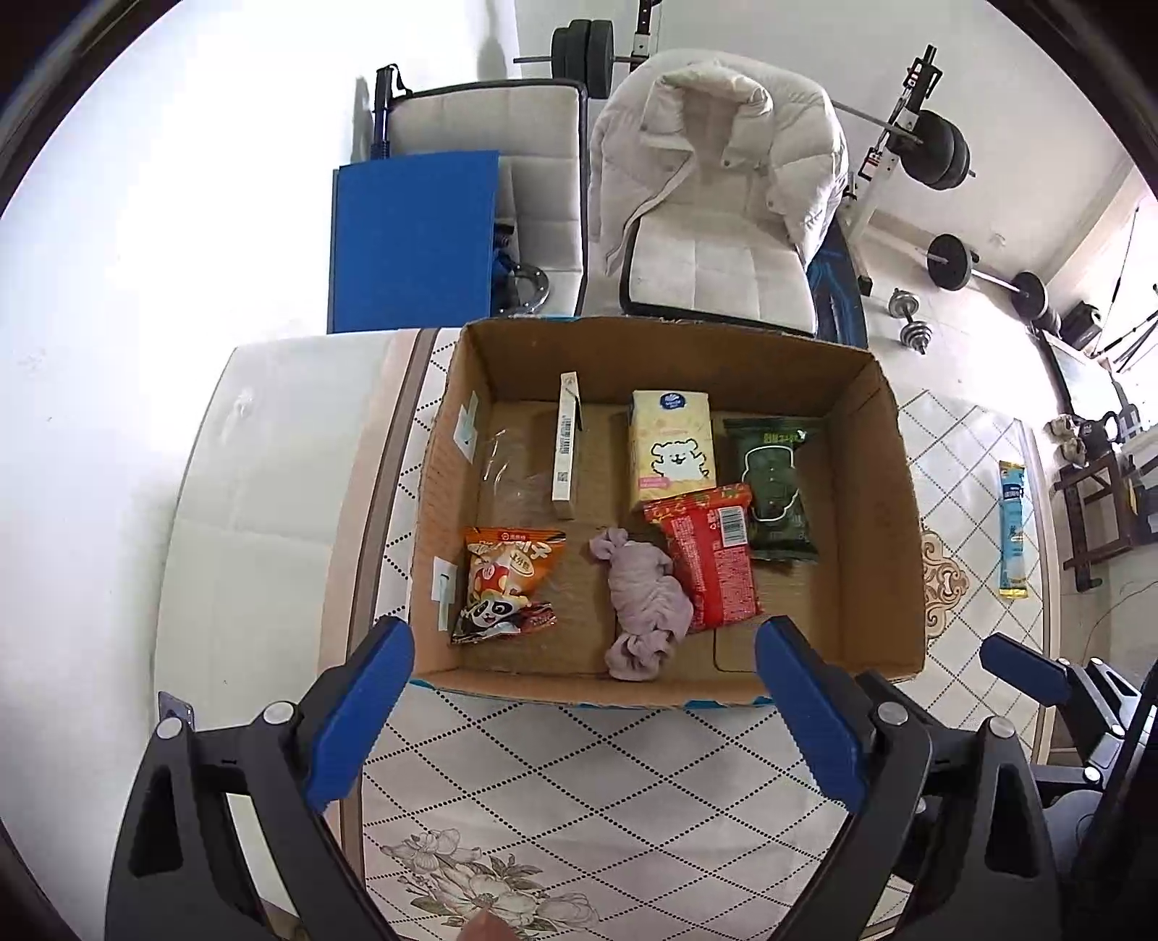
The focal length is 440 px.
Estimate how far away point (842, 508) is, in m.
0.357
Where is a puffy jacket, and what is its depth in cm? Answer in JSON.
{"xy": [803, 151], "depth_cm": 69.4}
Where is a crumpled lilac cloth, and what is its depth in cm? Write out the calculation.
Position in the image: (641, 605)
Opposite edges: (612, 607), (687, 596)
Size in the image = sqrt((687 - 612)^2 + (607 - 596)^2) = 76 px
Actual size ≈ 5.6 cm
Depth = focal length * actual size / size in the image = 440 * 5.6 / 76 = 32.4 cm
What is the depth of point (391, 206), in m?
0.611
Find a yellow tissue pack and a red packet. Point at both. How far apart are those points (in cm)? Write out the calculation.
Yellow tissue pack: at (674, 446), depth ≈ 34.3 cm
Red packet: at (713, 558), depth ≈ 31.7 cm
Difference across the image ≈ 8.9 cm
Depth difference = 34.3 - 31.7 = 2.6 cm
Total distance = sqrt(difference across the image^2 + depth difference^2) = sqrt(8.9^2 + 2.6^2) = 9.3 cm
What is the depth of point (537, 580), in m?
0.323
